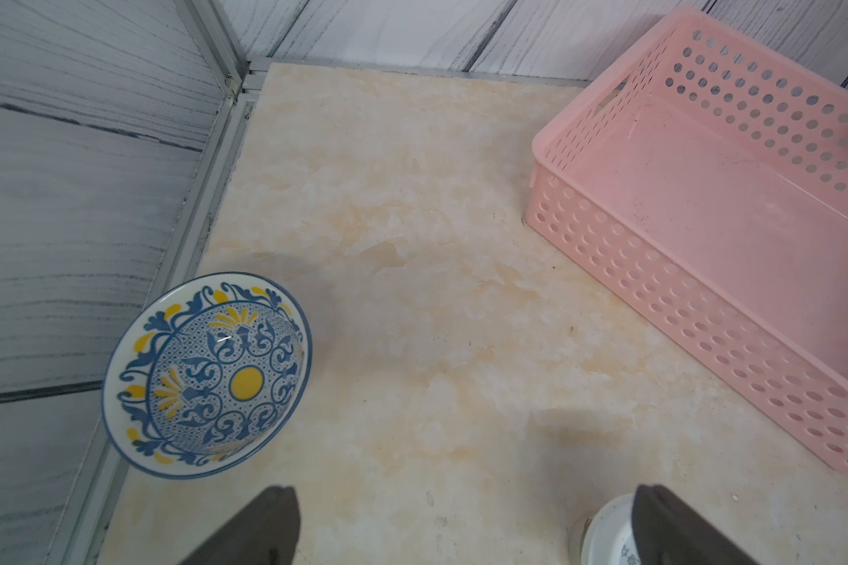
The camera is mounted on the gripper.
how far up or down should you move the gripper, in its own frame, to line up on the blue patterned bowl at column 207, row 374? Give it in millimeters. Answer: Down by 80mm.
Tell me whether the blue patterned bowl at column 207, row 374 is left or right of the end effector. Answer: Left.
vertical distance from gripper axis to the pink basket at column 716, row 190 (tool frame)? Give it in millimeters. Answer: Up by 7mm.
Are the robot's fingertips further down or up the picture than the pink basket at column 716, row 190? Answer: Down.
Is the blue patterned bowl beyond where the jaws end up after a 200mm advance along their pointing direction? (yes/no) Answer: No.
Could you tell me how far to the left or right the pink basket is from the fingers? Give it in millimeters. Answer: Right by 264mm.
